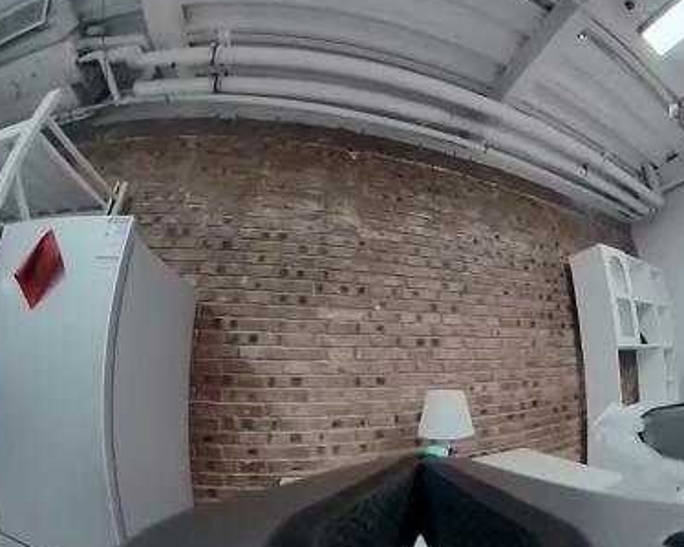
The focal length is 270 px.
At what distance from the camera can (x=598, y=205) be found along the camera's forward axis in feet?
5.91

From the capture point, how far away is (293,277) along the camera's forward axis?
123.4 centimetres

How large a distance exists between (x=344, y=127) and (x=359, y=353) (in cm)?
126.1

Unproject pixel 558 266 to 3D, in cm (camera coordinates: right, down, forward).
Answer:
(142.5, -10.5, 149.1)

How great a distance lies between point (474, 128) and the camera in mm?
1403

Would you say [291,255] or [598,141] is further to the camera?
[598,141]

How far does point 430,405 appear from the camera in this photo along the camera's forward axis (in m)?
0.87

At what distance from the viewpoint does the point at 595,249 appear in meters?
1.25

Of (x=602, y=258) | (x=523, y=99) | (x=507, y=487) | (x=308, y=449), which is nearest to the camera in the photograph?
(x=507, y=487)

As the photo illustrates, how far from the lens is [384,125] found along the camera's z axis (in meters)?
1.45

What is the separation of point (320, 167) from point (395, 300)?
31.13 inches

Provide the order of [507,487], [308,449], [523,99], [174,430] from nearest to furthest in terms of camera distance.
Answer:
1. [507,487]
2. [174,430]
3. [308,449]
4. [523,99]

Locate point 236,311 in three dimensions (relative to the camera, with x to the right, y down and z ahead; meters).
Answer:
(-0.440, 0.149, 1.155)

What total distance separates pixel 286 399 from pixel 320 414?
15.2 centimetres

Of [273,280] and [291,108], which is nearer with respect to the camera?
[273,280]

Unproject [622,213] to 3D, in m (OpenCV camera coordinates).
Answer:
(2.593, -0.734, 1.804)

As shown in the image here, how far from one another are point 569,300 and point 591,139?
1417mm

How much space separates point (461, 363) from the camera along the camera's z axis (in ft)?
3.89

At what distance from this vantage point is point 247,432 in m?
0.99

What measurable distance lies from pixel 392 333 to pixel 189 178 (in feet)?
4.04

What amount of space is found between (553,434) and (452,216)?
1.41 m

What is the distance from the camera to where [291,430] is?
1.01 metres

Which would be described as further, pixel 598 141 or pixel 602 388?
pixel 598 141
